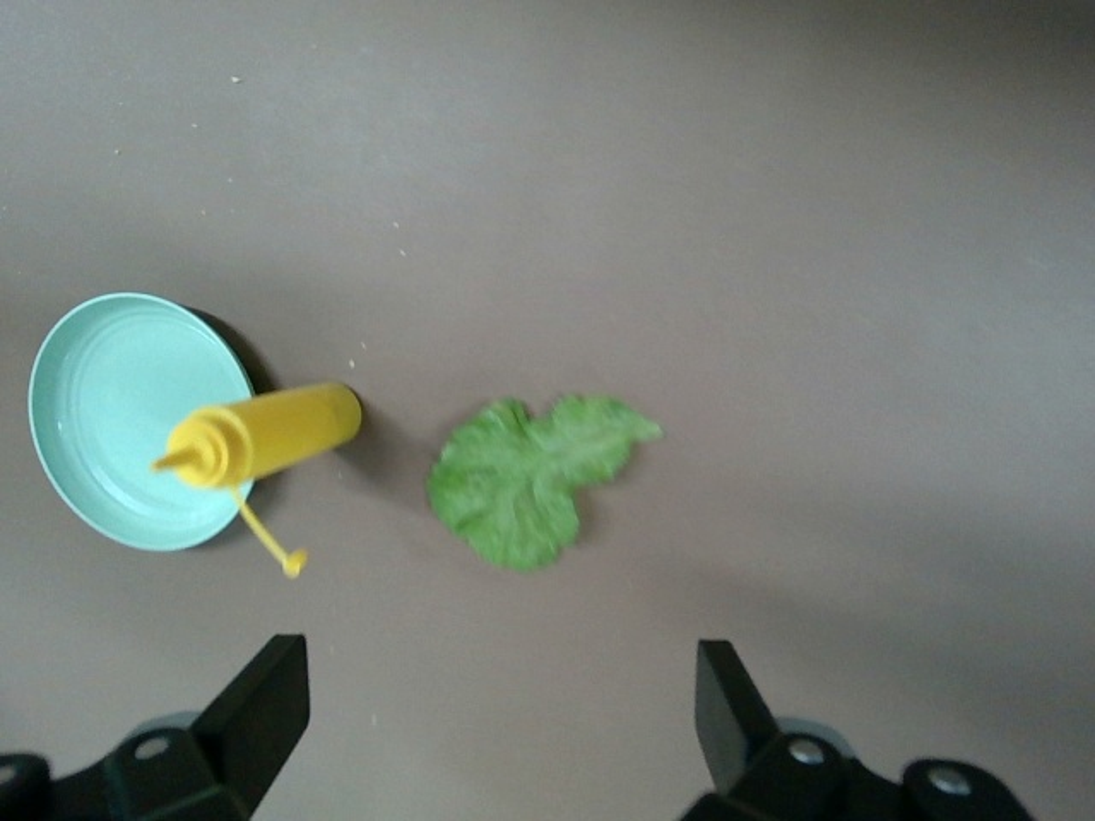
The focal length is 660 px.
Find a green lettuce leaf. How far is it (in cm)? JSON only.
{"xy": [507, 474], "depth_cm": 46.5}
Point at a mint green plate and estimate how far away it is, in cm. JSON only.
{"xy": [127, 363], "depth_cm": 51.4}
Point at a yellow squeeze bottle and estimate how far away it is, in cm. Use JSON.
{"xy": [226, 445], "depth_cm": 34.9}
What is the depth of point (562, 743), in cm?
50.6
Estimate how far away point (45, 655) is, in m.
0.586
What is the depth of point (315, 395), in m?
0.443
